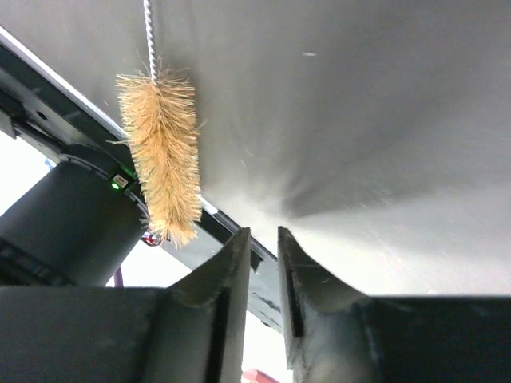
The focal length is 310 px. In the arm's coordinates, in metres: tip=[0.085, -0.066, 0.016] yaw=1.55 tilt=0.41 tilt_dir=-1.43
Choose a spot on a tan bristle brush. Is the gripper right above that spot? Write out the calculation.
Tan bristle brush: pixel (156, 104)
Going straight down, the gripper lands at: (271, 212)
Error right in the picture ~ -0.038 m
Error up in the picture ~ 0.064 m
Picture right, in the arm's axes = (cos(yaw), sin(yaw)) = (cos(1.55), sin(1.55)) = (0.021, 1.000)
Picture up, in the arm's axes = (-sin(yaw), cos(yaw)) = (-1.000, 0.021)
Move = error right * picture right + error up * picture up = -0.038 * (0.021, 1.000) + 0.064 * (-1.000, 0.021) = (-0.065, -0.037) m
New position = tip + move = (0.085, -0.066) + (-0.065, -0.037) = (0.020, -0.103) m
Distance to move = sqrt((-0.065)**2 + (-0.037)**2) = 0.075 m
Lined up (within 0.02 m)? 0.075 >= 0.02, so no
